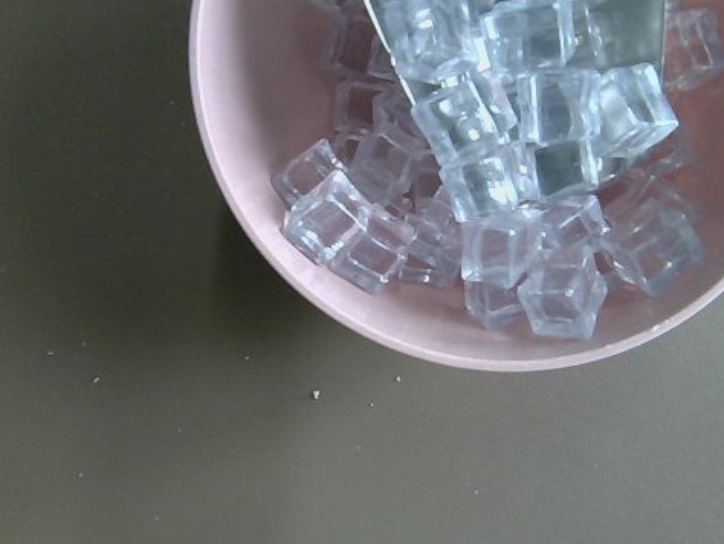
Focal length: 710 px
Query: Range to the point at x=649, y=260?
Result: 23.6 cm
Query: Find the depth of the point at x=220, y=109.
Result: 22.8 cm
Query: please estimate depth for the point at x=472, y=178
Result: 23.1 cm
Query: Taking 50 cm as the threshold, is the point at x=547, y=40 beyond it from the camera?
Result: no
